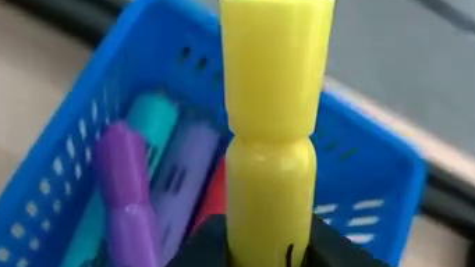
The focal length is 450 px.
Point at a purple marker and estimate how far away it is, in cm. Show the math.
Location: (121, 164)
Opposite edges: (106, 214), (152, 209)
Size in pixels = √((152 - 106)² + (214 - 209)²) = 46 px
Actual size ≈ 1.4 cm
Distance = focal length × actual size / size in pixels = 450 × 1.4 / 46 = 13.7 cm
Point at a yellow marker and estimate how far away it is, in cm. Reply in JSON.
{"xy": [276, 17], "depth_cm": 7.3}
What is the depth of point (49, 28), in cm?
18.9
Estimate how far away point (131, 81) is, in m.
0.163
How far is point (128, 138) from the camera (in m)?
0.148
